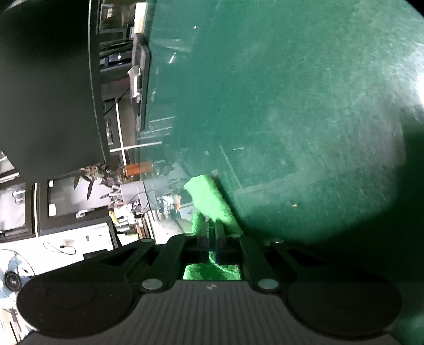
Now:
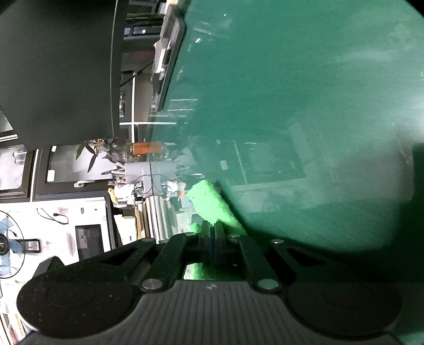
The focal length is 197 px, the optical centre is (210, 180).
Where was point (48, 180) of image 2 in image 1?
[50, 214]
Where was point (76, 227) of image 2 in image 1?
[84, 255]
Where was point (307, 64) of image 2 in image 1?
[222, 69]
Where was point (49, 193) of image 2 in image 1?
[53, 227]
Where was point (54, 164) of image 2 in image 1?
[54, 200]
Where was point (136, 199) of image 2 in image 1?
[135, 217]
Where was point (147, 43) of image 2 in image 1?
[121, 72]
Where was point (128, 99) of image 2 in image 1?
[114, 126]
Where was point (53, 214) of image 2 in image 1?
[60, 246]
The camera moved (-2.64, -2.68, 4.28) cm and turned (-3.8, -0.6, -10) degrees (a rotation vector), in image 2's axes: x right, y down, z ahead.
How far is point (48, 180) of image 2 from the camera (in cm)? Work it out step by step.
Match in image 1: (50, 214)
Lens distortion: too large to triangulate
Depth: about 107.5 cm
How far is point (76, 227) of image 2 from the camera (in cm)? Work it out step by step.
Match in image 1: (84, 255)
Lens distortion: too large to triangulate
Depth: about 94.1 cm
